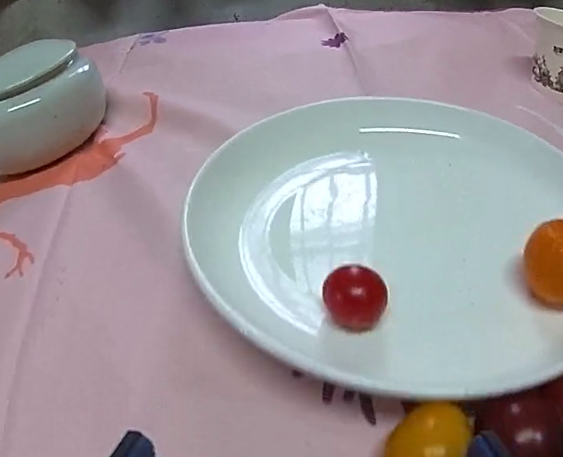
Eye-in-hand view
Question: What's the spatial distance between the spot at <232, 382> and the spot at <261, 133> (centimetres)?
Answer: 17.8 cm

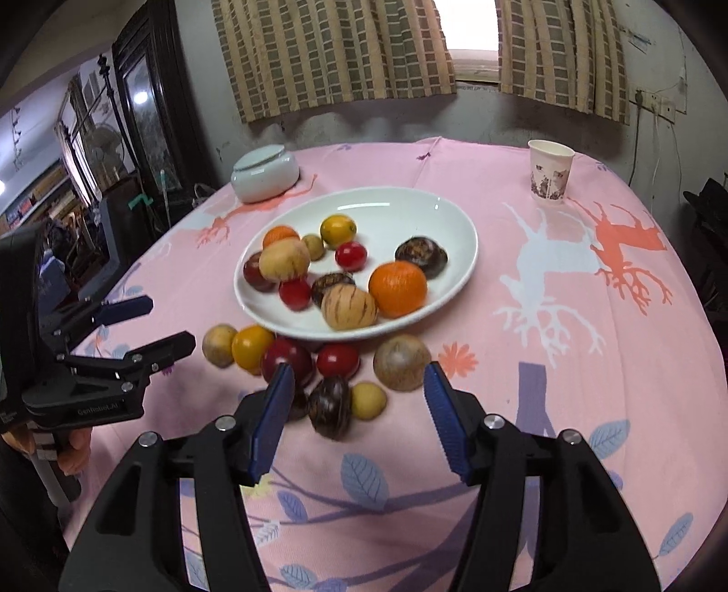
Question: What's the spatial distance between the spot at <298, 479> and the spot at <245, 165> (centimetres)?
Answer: 49.6 cm

